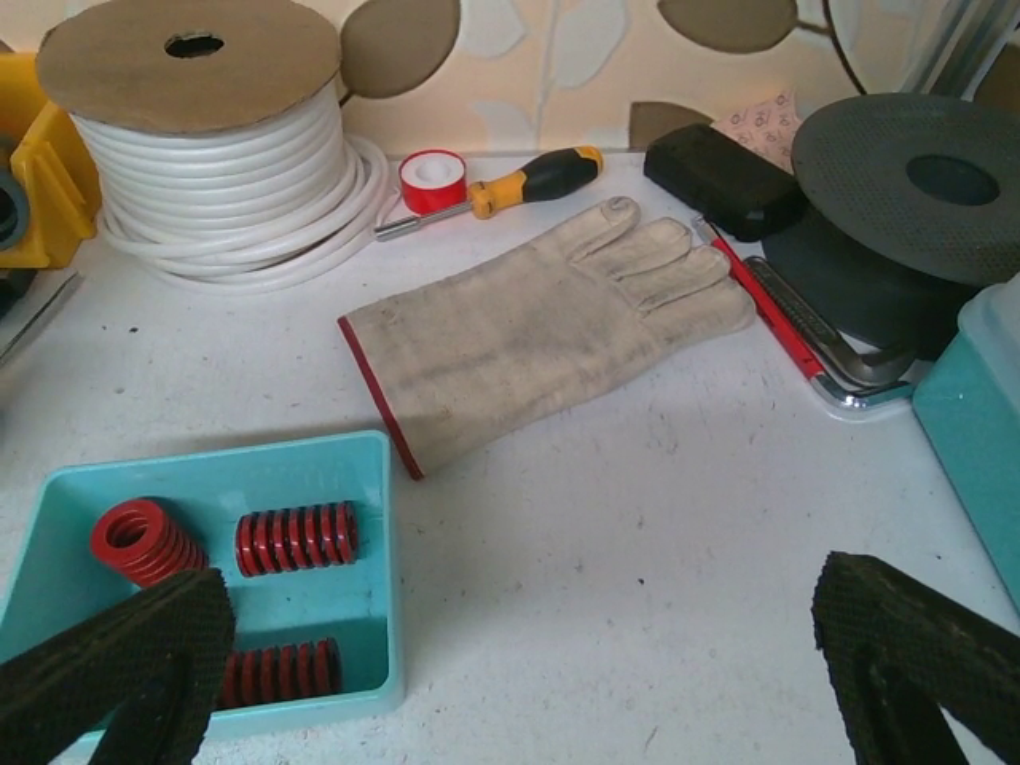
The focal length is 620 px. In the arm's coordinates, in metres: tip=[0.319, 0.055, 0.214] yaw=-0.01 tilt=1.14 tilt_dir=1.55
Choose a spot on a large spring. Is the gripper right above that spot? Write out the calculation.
Large spring: pixel (149, 541)
Where the gripper would land: below the image
Gap right in the image ≈ -0.151 m
Gap up in the image ≈ 0.072 m
Image right, in the arm's axes = (cos(yaw), sin(yaw)) = (cos(-0.01), sin(-0.01)) = (1.000, -0.010)
Image up, in the arm's axes = (-sin(yaw), cos(yaw)) = (0.010, 1.000)
Move = gap right × image right + gap up × image up = -0.151 × (1.000, -0.010) + 0.072 × (0.010, 1.000) = (-0.150, 0.074) m
Target = tip + move = (0.319, 0.055) + (-0.150, 0.074) = (0.169, 0.129) m
Length of the move = √((-0.150)² + 0.074²) = 0.167 m
Lined up (within 0.02 m)? 0.167 ≥ 0.02, so no
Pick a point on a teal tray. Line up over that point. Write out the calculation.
Teal tray: pixel (359, 462)
Where the gripper would land: below the image
Gap right in the image ≈ -0.068 m
Gap up in the image ≈ 0.112 m
Image right, in the arm's axes = (cos(yaw), sin(yaw)) = (cos(-0.01), sin(-0.01)) = (1.000, -0.010)
Image up, in the arm's axes = (-sin(yaw), cos(yaw)) = (0.010, 1.000)
Move = gap right × image right + gap up × image up = -0.068 × (1.000, -0.010) + 0.112 × (0.010, 1.000) = (-0.067, 0.113) m
Target = tip + move = (0.319, 0.055) + (-0.067, 0.113) = (0.252, 0.168) m
Length of the move = √((-0.067)² + 0.113²) = 0.131 m
Lined up before moving (within 0.02 m)? 0.131 ≥ 0.02, so no
